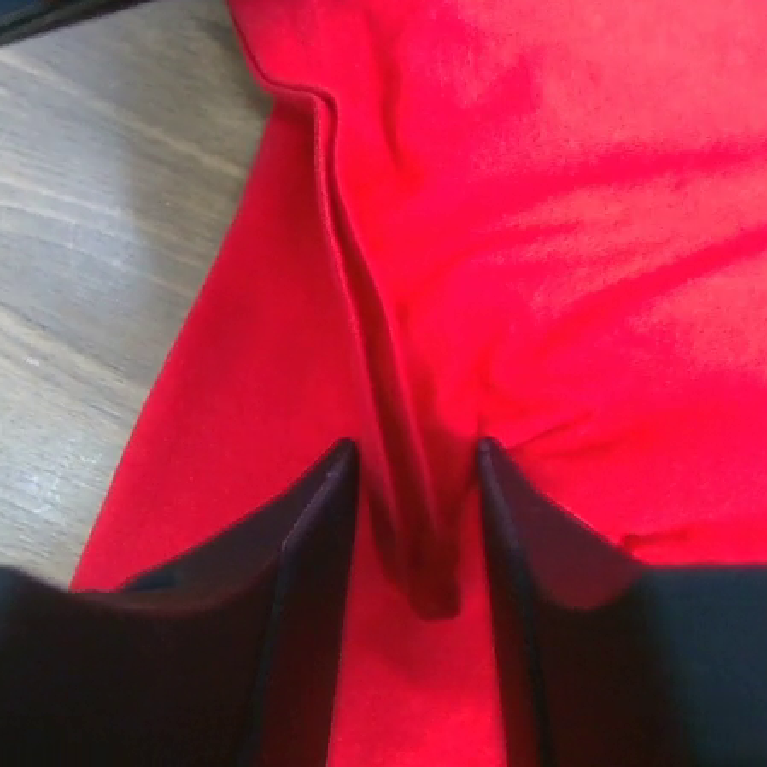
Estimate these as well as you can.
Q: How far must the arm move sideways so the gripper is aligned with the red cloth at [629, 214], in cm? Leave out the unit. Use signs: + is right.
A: 4.9
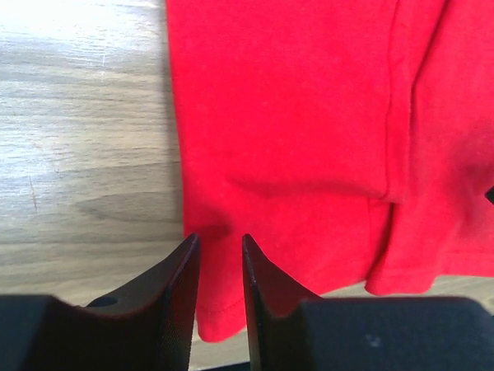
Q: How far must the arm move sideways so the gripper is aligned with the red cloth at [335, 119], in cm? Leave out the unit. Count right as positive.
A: 5.6
